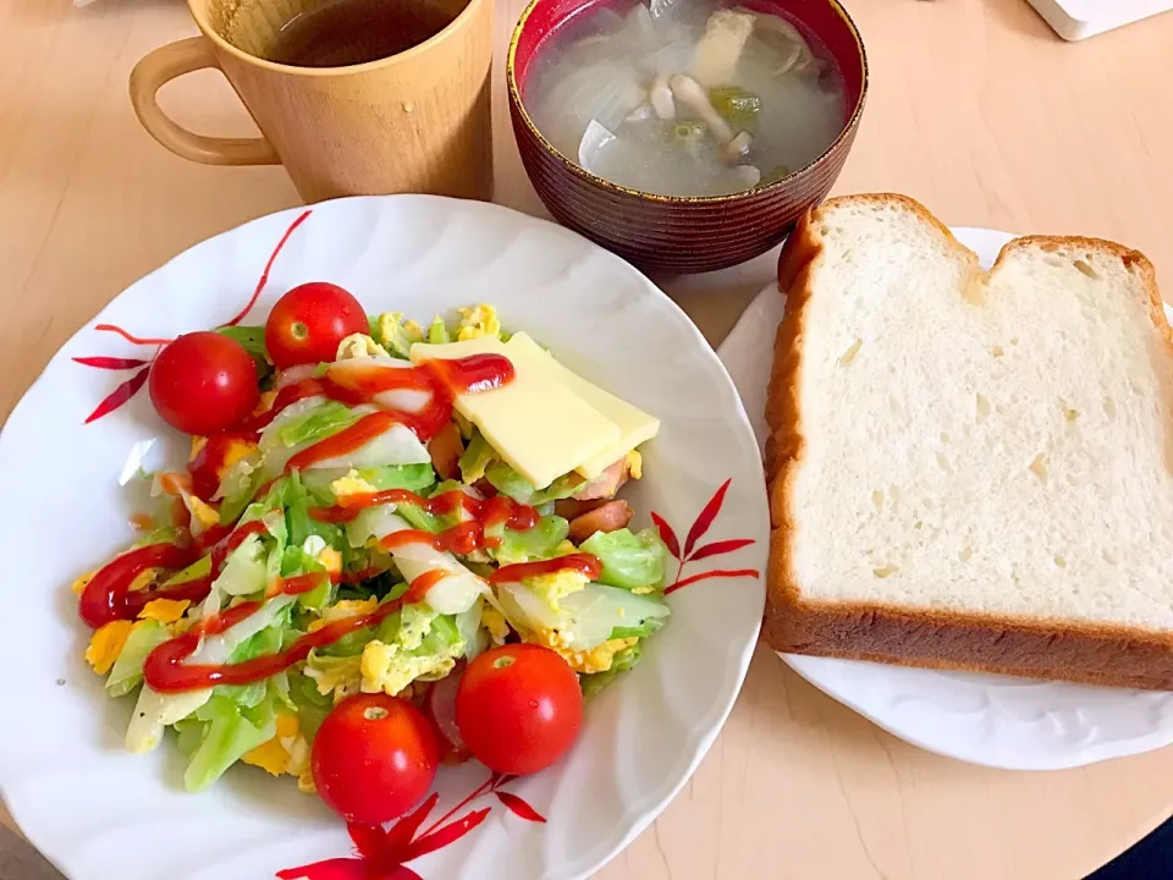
> Set the gripper width for the cherry tomato near (518, 708): how wide is it in cm? Just the number.
3.3
> Does the mug handle near (170, 128) stretch wider than 6 cm? Answer yes or no.
No
> Which has the larger depth value, the cherry tomato near (518, 708) or the mug handle near (170, 128)?
mug handle
